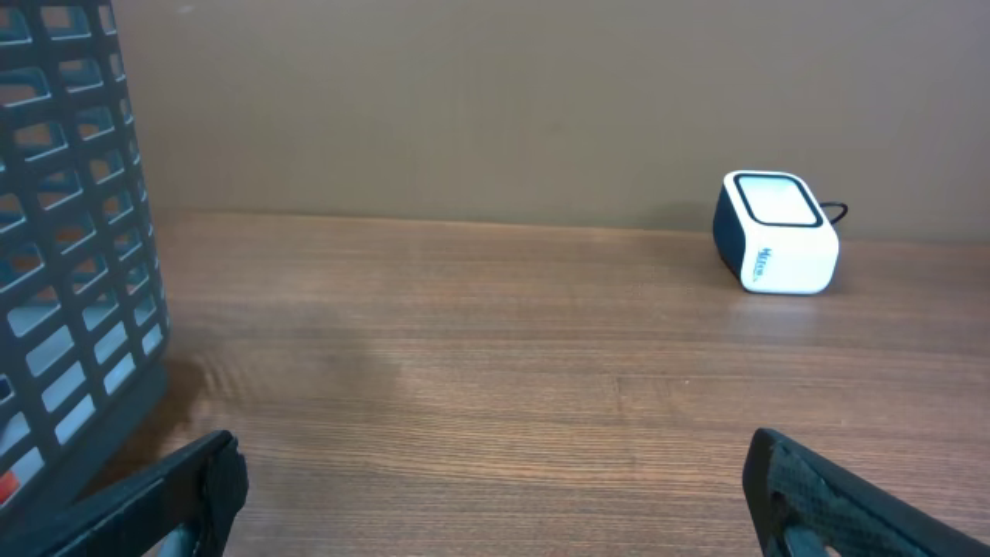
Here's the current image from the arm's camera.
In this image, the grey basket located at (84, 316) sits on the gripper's left.
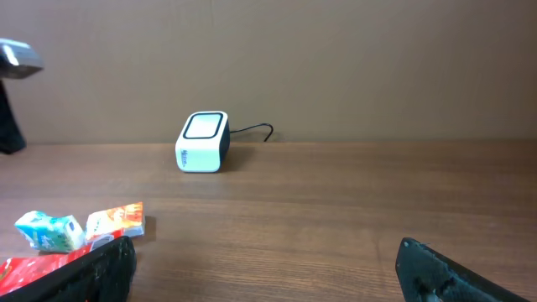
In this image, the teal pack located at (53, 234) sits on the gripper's left.
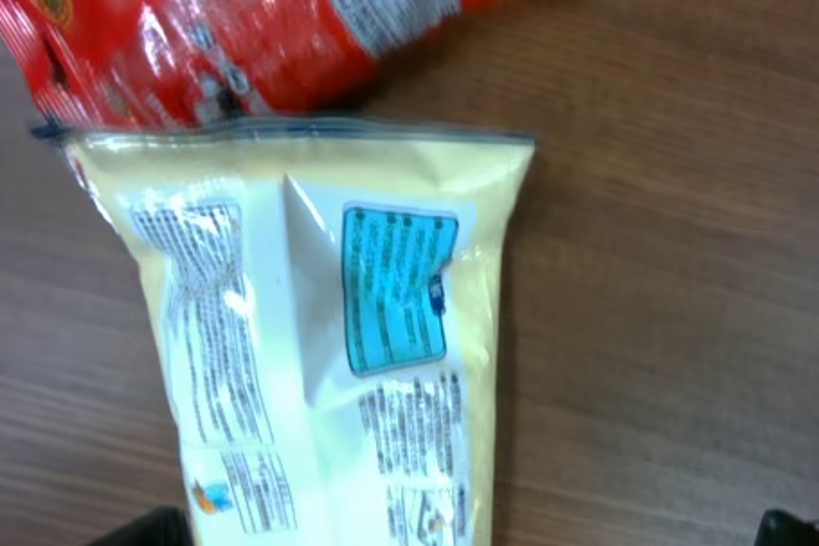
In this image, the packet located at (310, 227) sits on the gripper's left.
